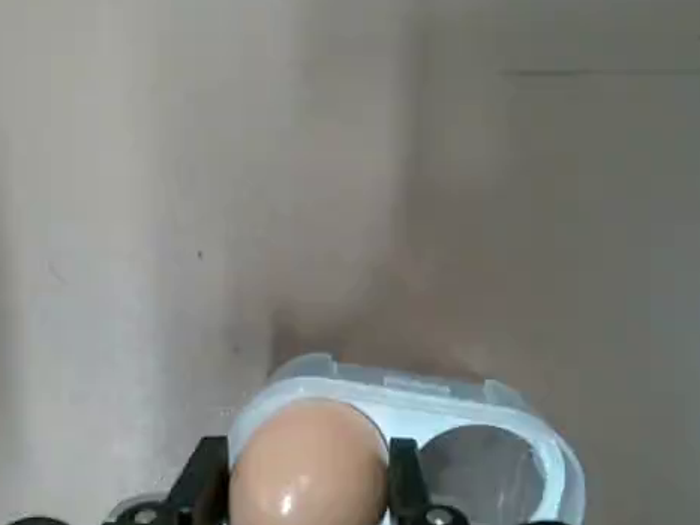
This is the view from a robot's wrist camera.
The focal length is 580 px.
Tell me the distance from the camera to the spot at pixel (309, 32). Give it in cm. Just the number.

18.6

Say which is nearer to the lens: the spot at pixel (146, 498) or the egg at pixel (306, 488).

egg at pixel (306, 488)

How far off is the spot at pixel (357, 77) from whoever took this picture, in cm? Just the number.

18.7

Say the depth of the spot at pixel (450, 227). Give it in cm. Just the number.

19.2

